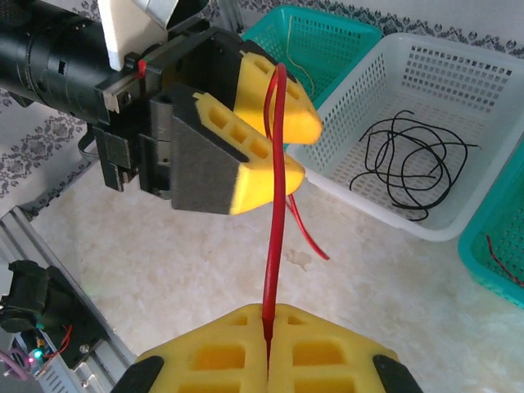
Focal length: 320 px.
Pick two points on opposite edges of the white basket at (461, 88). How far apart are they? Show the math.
Physical size ≈ 27.2 cm
Edges: (346, 78), (498, 171)
Size in the image = √((498 - 346)² + (171 - 78)²) = 178 px
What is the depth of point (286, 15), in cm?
70.4
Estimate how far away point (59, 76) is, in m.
0.17
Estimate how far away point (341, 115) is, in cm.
56.0
